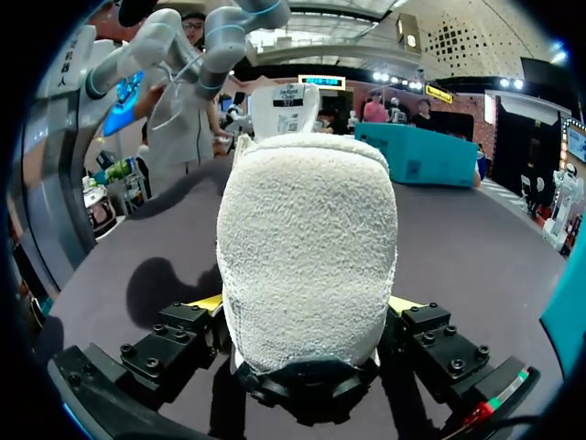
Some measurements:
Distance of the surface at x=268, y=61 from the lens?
I'd say 486.6 cm.
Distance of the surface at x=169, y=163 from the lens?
I'd say 76.6 cm.
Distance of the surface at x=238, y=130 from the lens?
I'd say 284.8 cm.
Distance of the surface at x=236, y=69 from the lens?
I'd say 492.1 cm.
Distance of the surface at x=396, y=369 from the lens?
I'd say 8.6 cm.
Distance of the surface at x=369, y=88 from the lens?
I'd say 515.8 cm.
